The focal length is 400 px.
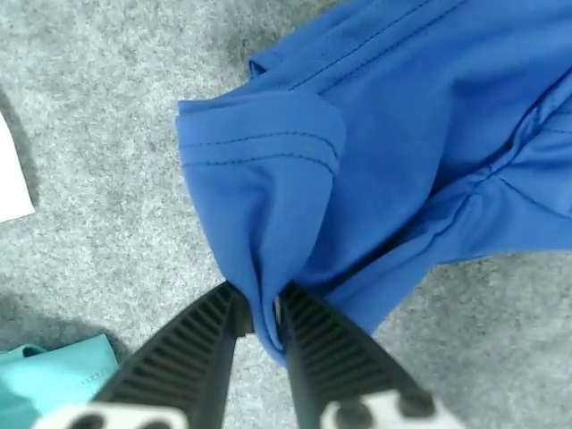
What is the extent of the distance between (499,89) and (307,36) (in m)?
0.077

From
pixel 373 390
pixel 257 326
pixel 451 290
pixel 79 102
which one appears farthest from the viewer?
pixel 451 290

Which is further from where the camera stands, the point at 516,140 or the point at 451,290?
the point at 451,290

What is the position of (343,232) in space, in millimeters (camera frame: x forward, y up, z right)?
(161, -7, 23)

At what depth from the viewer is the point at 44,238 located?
0.643 ft

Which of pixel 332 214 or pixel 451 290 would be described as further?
pixel 451 290

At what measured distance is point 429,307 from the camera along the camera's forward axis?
21.6cm

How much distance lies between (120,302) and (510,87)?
20.5 centimetres

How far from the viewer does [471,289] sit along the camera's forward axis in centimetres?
21.2

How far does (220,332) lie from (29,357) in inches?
5.90

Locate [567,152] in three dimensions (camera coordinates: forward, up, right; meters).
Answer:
(0.158, 0.025, 0.110)

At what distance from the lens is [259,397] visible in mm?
234

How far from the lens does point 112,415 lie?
7.3 cm

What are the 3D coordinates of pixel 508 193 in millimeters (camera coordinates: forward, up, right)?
(166, 9, 91)

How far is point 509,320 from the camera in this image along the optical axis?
0.219 metres

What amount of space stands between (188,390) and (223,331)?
0.022 m

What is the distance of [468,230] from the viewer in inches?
6.70

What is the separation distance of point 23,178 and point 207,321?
0.428ft

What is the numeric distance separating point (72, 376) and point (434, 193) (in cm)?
19.3

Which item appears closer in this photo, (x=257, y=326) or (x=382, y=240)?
(x=257, y=326)

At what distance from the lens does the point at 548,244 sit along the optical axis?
0.565 ft

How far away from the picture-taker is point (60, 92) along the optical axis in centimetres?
17.2

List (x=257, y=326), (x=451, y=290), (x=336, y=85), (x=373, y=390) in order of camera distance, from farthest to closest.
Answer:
(x=451, y=290) > (x=336, y=85) > (x=257, y=326) > (x=373, y=390)
